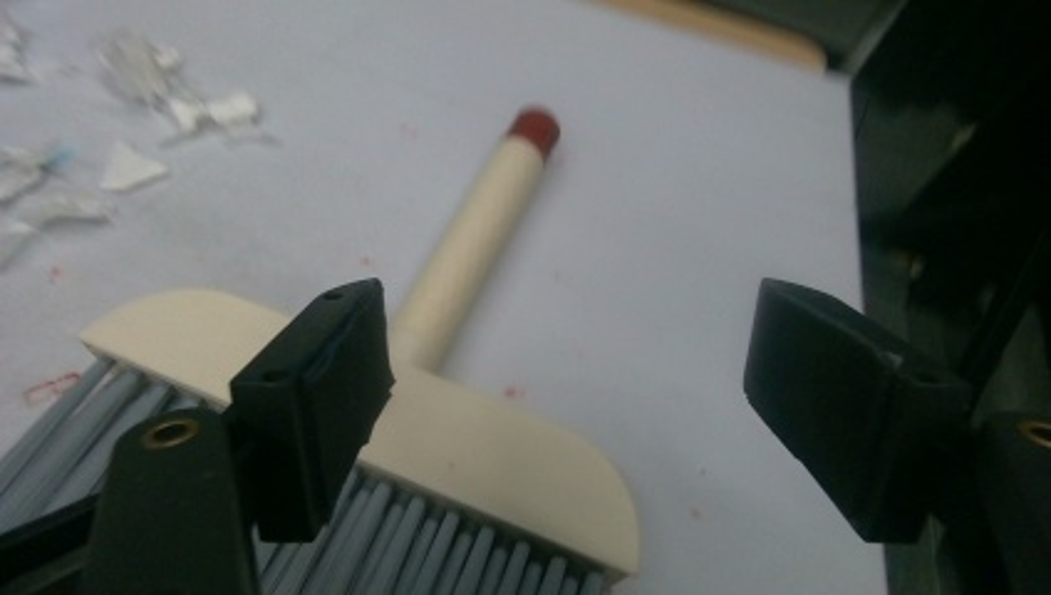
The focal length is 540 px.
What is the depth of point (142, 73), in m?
0.241
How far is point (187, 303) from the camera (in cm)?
17.5
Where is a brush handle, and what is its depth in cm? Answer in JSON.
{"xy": [432, 313], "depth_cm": 18.3}
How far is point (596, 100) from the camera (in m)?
0.291
